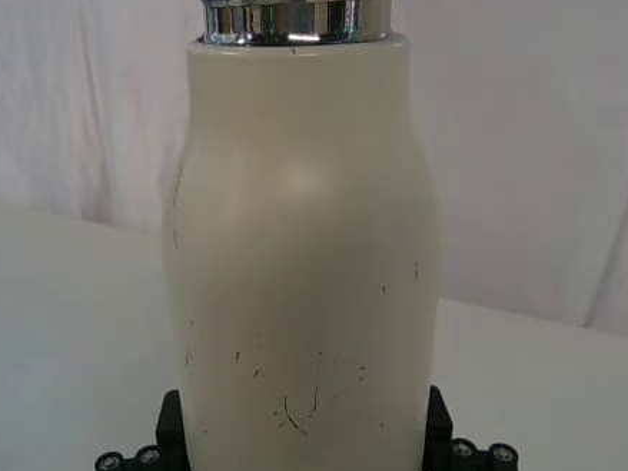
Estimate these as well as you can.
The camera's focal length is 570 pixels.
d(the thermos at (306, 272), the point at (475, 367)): 27.3 centimeters
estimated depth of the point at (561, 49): 38.2 centimeters
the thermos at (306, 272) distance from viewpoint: 11.3 centimeters
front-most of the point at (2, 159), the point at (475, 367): the point at (475, 367)
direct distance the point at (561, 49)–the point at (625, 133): 7.0 centimeters
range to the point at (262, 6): 10.5 centimeters
